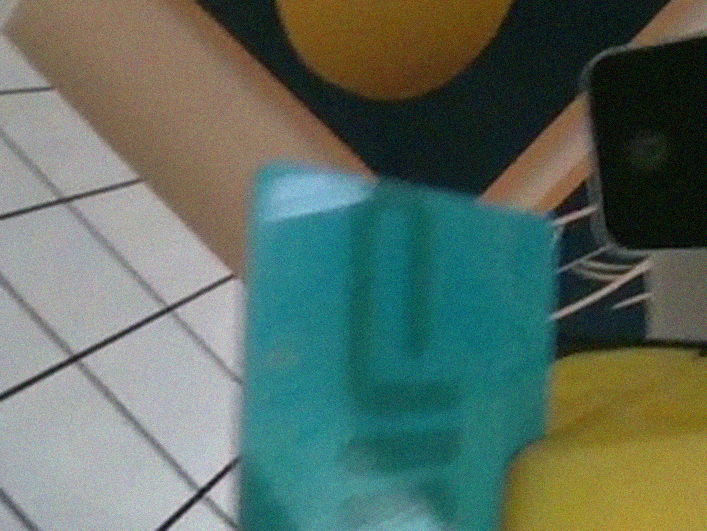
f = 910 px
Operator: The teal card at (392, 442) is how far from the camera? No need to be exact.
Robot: ~10 centimeters
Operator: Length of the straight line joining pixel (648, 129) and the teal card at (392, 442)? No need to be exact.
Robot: ~11 centimeters
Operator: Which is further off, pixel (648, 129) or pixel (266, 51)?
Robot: Pixel (266, 51)
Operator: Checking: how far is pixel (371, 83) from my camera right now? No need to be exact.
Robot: ~66 centimeters
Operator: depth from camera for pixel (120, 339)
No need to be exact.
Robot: ~52 centimeters
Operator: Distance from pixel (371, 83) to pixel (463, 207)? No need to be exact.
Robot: ~57 centimeters
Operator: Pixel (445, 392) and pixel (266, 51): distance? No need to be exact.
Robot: ~61 centimeters
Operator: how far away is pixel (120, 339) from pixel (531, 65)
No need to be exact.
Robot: ~33 centimeters
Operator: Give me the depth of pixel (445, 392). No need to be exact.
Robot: ~10 centimeters
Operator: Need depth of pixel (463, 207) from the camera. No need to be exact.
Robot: ~10 centimeters
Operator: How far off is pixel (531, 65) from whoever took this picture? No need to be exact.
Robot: ~62 centimeters
